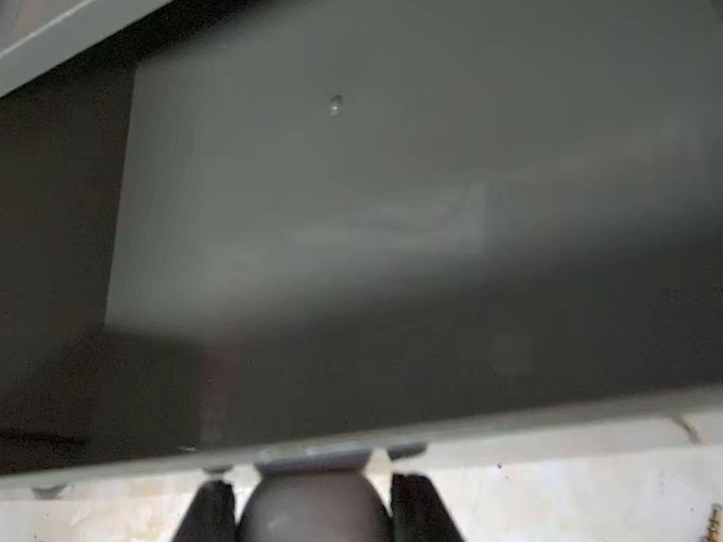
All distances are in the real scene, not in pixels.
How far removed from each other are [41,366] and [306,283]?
0.261 ft

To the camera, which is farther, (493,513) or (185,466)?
(493,513)

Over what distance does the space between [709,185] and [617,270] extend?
0.02 m

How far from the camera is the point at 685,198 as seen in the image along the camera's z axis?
0.366 feet

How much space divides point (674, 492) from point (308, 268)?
0.18 meters

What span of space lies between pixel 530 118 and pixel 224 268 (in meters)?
0.09

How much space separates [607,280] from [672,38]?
2.07 inches

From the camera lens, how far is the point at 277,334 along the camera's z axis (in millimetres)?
141

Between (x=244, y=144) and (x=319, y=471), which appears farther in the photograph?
(x=244, y=144)

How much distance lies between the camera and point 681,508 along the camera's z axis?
9.00 inches

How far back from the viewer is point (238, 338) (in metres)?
0.14

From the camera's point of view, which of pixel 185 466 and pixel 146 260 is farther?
pixel 146 260

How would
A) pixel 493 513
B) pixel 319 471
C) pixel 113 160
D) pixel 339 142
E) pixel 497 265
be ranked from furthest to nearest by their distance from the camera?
pixel 493 513
pixel 113 160
pixel 339 142
pixel 497 265
pixel 319 471

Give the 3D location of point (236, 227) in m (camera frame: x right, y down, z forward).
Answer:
(-0.037, -0.013, 0.155)

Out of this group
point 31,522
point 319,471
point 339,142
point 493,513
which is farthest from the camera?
point 31,522

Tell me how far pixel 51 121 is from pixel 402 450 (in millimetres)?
144

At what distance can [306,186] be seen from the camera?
14.9cm

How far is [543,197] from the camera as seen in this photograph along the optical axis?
123 mm

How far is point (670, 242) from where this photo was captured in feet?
0.36

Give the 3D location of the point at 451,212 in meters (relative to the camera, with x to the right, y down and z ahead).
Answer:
(0.021, -0.014, 0.130)

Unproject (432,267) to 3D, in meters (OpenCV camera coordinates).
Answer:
(0.016, -0.001, 0.129)

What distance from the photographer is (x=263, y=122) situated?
0.529 ft

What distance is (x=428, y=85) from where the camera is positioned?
14.2 centimetres
